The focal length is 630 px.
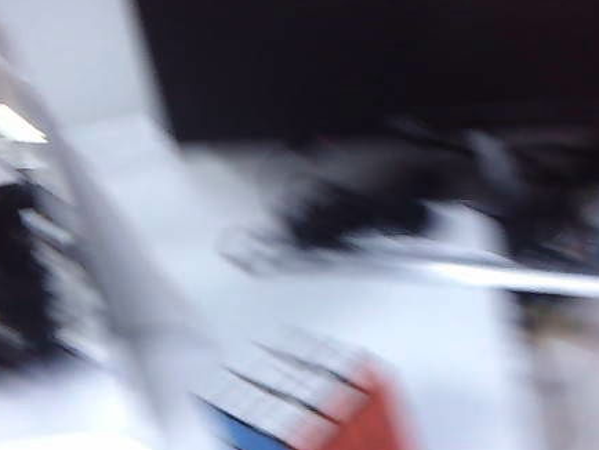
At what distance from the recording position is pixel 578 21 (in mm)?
362

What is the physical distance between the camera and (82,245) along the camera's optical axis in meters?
0.343

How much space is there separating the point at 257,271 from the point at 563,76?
0.275 metres

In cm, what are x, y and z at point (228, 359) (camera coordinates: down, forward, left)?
(8.8, 40.8, 4.6)

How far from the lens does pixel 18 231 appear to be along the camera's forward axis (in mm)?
333

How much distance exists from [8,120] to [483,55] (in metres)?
0.280

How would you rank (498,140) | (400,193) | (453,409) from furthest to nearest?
(400,193) > (498,140) > (453,409)

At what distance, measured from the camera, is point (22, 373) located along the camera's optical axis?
14.38 inches

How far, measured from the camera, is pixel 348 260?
0.475 meters

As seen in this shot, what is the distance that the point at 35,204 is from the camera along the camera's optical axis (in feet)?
1.080

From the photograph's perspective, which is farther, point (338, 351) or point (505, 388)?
point (505, 388)

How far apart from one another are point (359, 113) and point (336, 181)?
6.44 inches

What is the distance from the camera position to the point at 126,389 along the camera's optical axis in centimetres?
36.2

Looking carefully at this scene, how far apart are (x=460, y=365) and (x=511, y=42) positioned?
0.200 m

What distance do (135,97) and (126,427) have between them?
1.393 feet

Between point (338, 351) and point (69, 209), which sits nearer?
point (338, 351)

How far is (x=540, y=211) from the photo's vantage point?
0.504 meters

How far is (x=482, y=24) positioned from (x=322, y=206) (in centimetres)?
19.4

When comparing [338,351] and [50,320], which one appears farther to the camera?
[50,320]

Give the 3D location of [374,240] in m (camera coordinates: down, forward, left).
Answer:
(0.013, 0.501, -0.060)

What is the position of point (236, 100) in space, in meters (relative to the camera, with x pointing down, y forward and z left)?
(-0.108, 0.548, 0.054)

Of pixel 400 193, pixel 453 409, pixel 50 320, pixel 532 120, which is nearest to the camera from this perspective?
pixel 453 409

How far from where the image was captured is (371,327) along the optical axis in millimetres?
392
